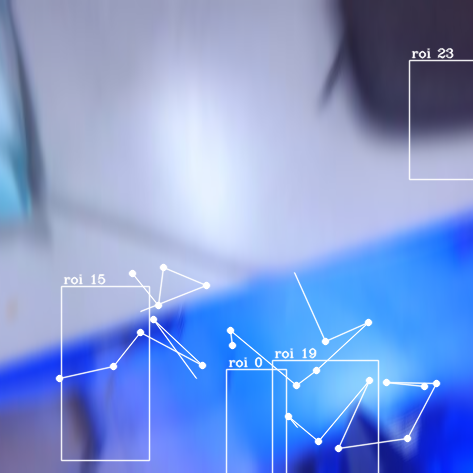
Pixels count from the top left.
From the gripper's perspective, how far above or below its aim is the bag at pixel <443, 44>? A correction of 3.0 centimeters up.
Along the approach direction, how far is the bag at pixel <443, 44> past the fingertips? About 27.1 centimeters.
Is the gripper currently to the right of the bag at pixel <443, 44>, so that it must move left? no
